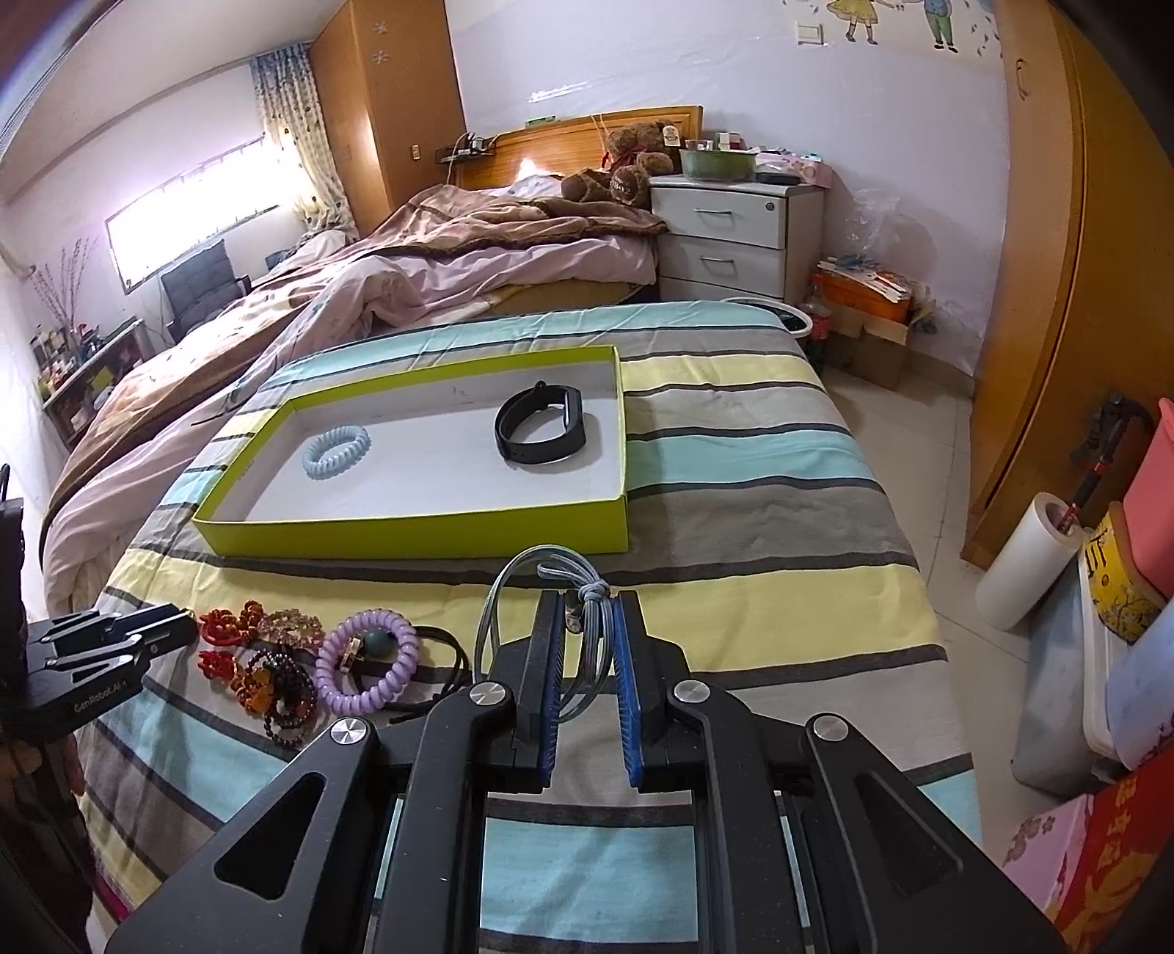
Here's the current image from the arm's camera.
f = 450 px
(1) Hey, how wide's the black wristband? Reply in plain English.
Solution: Roughly 0.053 metres.
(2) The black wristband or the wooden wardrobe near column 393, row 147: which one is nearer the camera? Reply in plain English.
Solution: The black wristband, I think.
